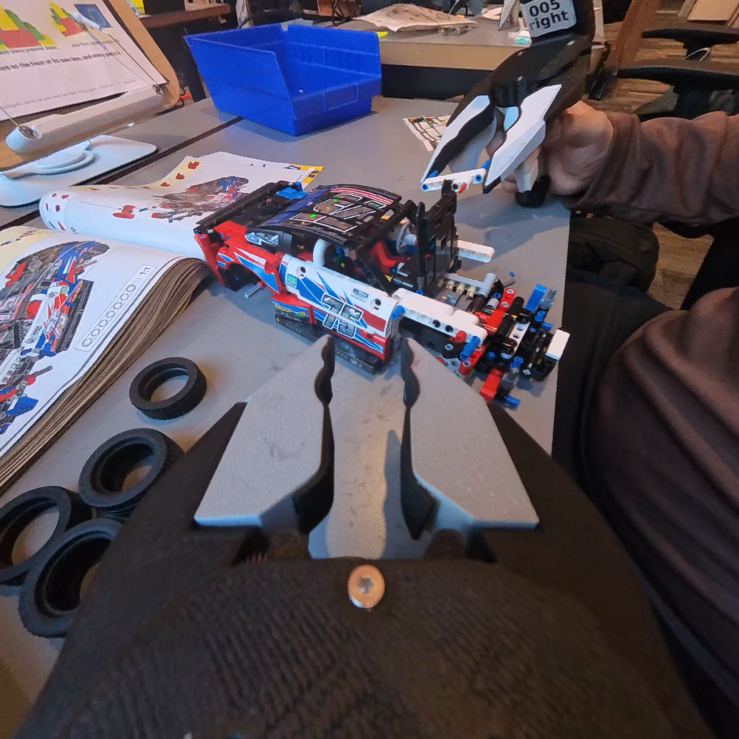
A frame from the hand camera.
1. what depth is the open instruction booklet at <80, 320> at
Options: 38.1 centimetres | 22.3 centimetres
22.3 centimetres
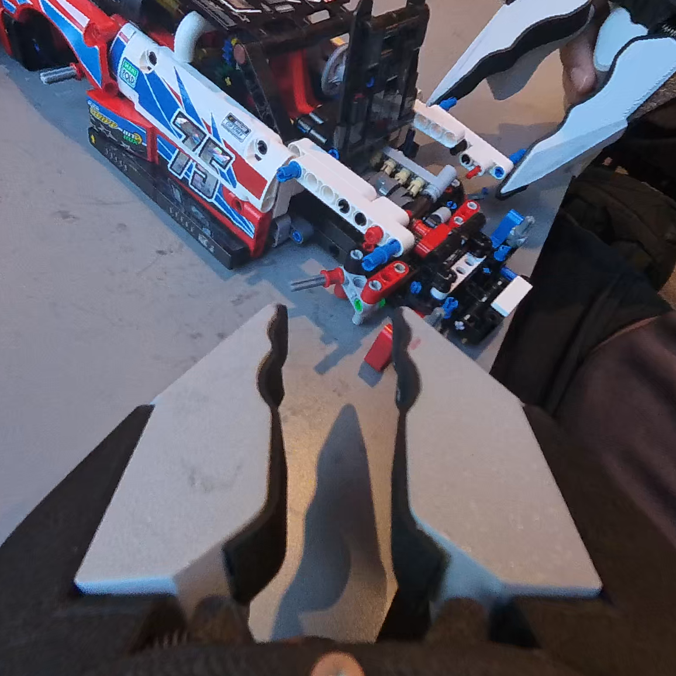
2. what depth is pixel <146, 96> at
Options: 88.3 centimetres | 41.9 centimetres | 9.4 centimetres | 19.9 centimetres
19.9 centimetres
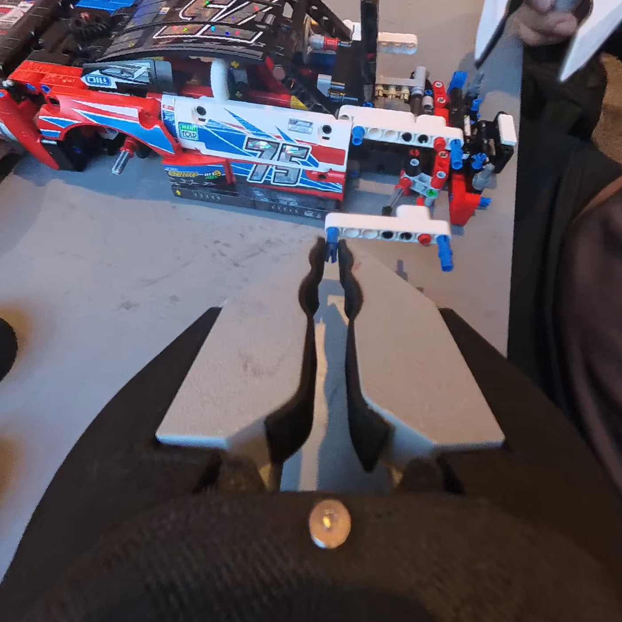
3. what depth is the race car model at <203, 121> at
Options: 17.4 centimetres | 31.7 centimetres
17.4 centimetres
